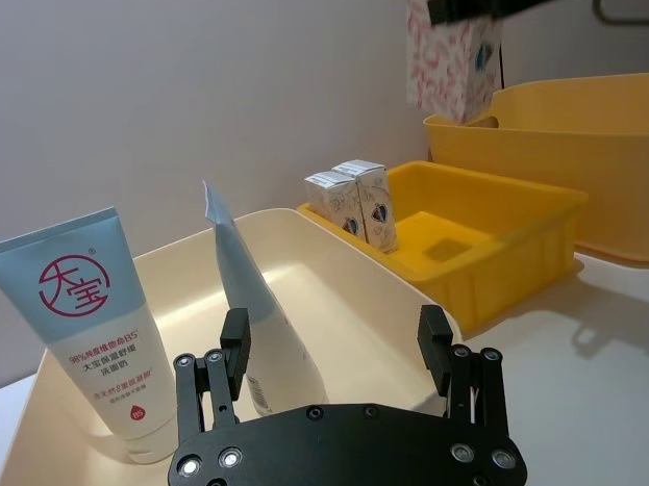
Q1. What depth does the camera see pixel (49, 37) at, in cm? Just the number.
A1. 36.0

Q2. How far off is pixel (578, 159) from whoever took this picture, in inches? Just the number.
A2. 13.4

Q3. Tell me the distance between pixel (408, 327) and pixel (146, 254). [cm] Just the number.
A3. 30.3

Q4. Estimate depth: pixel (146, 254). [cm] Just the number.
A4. 44.5

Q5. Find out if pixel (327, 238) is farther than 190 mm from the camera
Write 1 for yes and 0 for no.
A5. 1

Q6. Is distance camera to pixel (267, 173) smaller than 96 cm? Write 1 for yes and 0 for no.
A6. 1

